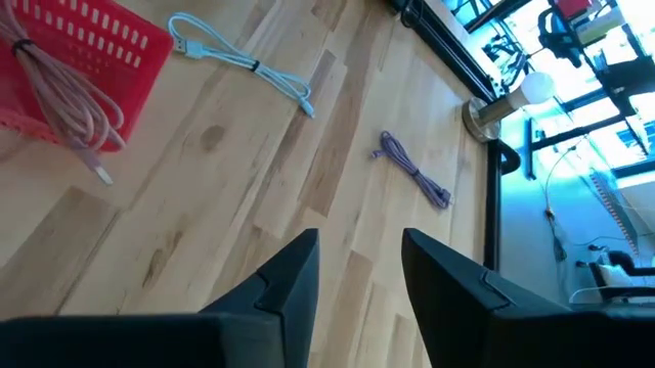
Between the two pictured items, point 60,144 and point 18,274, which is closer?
point 18,274

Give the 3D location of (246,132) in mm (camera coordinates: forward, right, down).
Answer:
(352, -92, -57)

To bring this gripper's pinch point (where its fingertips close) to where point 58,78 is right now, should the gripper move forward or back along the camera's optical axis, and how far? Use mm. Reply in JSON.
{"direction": "forward", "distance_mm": 90}

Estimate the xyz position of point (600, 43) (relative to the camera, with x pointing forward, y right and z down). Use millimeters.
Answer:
(2173, 1765, -944)

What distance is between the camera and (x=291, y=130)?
15.36 inches

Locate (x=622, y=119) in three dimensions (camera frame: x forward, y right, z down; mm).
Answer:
(2429, 2139, -495)

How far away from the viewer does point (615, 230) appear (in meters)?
4.001

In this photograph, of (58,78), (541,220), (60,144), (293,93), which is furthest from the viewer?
(541,220)

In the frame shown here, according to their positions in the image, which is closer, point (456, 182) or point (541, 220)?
point (456, 182)

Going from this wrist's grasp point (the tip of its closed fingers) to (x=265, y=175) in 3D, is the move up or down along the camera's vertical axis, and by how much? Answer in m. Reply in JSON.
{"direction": "up", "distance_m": 0.030}

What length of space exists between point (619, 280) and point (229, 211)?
149.82 inches

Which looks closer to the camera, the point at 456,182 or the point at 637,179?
the point at 456,182

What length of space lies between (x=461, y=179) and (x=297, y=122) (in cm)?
34.2

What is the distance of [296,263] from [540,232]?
325.3 cm

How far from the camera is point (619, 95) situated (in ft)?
7.458

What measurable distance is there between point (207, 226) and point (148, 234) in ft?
0.157

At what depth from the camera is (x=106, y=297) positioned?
242 millimetres

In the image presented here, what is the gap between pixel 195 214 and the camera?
0.975 feet

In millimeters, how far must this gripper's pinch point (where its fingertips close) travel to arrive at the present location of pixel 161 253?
225

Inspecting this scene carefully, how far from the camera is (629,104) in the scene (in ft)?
7.491

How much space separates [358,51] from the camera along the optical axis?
0.511 meters

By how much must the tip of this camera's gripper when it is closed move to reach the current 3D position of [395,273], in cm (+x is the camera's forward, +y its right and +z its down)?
(32.2, 7.0, 9.5)

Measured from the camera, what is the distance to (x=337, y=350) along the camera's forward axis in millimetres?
348

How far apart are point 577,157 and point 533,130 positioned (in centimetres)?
100.8

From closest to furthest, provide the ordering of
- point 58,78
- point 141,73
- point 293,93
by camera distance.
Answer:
point 58,78, point 141,73, point 293,93

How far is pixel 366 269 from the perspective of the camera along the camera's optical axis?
0.404m

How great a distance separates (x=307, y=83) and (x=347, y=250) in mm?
217
